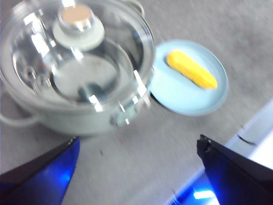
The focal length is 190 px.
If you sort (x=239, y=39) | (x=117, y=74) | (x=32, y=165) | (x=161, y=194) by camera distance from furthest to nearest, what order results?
(x=239, y=39), (x=117, y=74), (x=161, y=194), (x=32, y=165)

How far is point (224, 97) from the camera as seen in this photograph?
0.46 m

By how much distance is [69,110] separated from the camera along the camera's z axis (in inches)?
10.26

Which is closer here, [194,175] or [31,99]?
[194,175]

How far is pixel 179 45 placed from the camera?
48.8cm

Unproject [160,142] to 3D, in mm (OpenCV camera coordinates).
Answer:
(42, 83, 399)

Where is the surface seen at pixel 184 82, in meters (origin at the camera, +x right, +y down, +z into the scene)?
(0.105, -0.048, 0.457)

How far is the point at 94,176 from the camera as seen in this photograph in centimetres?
9.2

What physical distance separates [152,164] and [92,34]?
0.26 metres

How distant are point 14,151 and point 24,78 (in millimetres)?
152

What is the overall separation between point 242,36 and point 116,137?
0.45 metres

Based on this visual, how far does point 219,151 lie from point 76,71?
14.53 inches

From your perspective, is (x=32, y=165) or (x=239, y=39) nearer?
(x=32, y=165)

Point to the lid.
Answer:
(81, 51)

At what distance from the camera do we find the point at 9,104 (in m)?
0.39

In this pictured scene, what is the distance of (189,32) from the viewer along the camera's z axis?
53.0 centimetres

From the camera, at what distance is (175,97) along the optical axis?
440 mm

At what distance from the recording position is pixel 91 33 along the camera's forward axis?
0.28 m
